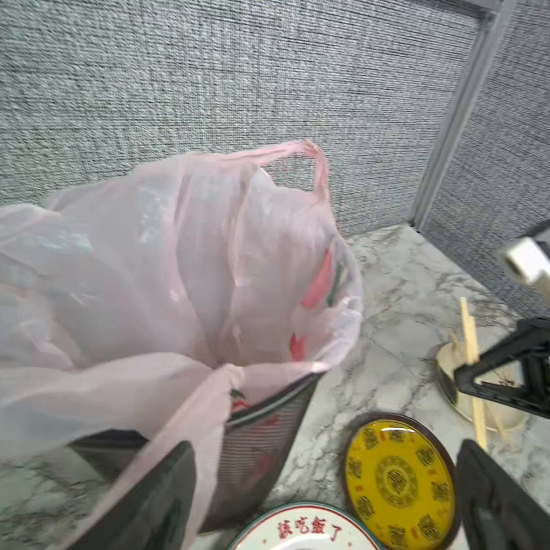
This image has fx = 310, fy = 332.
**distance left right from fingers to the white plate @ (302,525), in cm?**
About 1.9 centimetres to the left, I think.

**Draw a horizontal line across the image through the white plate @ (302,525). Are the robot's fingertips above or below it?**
In the image, the robot's fingertips are above the white plate @ (302,525).

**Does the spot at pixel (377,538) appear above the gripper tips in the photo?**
No.

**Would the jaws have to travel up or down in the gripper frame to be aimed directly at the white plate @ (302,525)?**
In the gripper's frame, the vertical direction toward the white plate @ (302,525) is down.

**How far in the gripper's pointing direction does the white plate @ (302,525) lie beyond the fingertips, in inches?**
4.5 inches more.

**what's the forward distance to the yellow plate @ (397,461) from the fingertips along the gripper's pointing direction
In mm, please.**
The yellow plate @ (397,461): 188 millimetres.

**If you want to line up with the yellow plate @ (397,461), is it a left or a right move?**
Looks like right.

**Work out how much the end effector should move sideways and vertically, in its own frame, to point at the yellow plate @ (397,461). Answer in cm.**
Move 9.7 centimetres to the right and 27.8 centimetres down.

